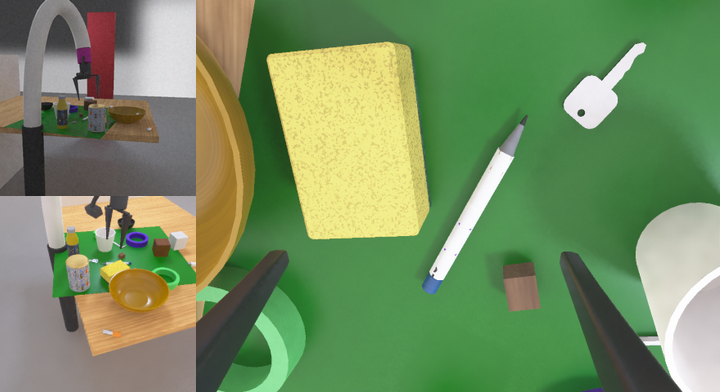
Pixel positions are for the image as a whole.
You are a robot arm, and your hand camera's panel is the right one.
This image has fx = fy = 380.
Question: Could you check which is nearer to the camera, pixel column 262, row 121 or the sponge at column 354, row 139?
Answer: The sponge at column 354, row 139.

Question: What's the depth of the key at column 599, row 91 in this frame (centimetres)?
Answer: 19.7 cm.

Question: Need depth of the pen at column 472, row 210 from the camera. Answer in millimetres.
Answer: 219 mm.

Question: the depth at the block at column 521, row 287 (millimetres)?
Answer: 225 mm.

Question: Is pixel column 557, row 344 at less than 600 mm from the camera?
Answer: Yep.

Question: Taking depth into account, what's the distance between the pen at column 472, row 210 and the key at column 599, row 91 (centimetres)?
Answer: 9.2 cm.

